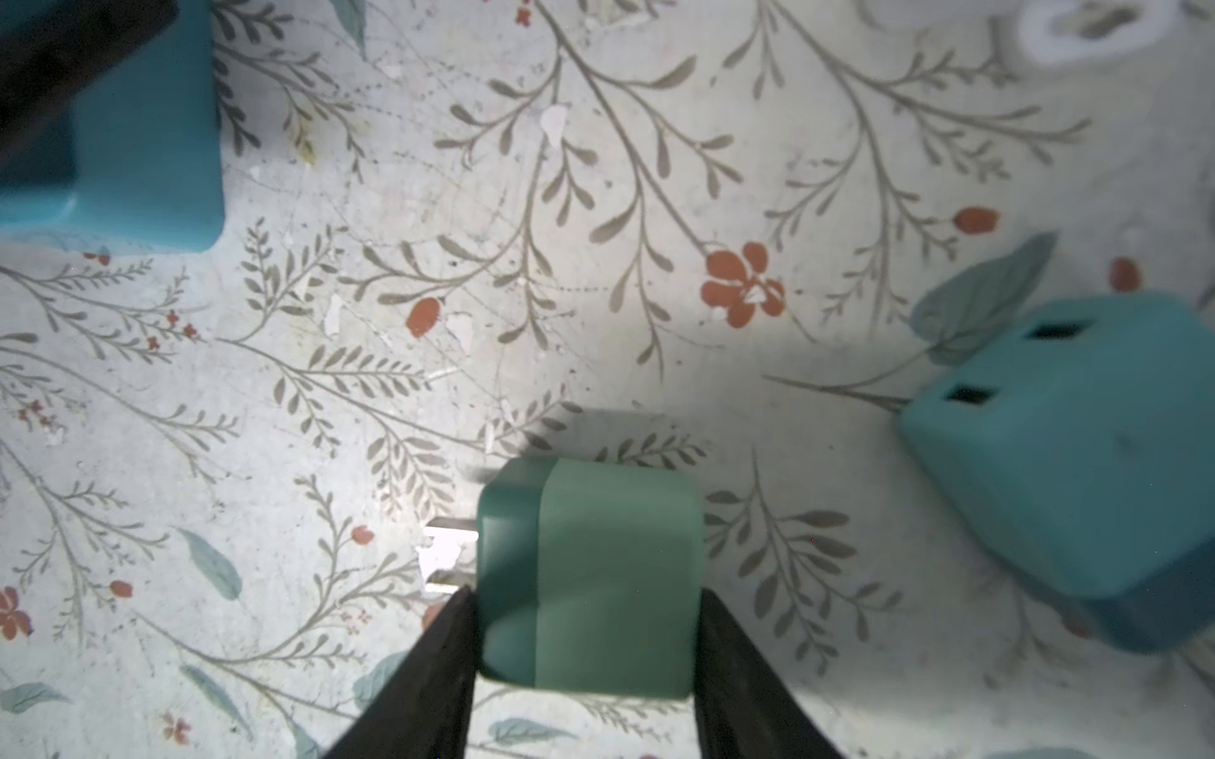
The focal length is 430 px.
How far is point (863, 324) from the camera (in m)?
0.096
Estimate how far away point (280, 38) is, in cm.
11.0
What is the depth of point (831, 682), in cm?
10.4
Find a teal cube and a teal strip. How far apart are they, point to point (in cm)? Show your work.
Teal cube: pixel (1060, 438), depth ≈ 7.0 cm
Teal strip: pixel (508, 507), depth ≈ 8.4 cm
Gap across the image ≈ 9.4 cm
Depth gap = 8.4 - 7.0 = 1.4 cm
Total distance = sqrt(gap across the image^2 + depth gap^2) = sqrt(9.4^2 + 1.4^2) = 9.5 cm
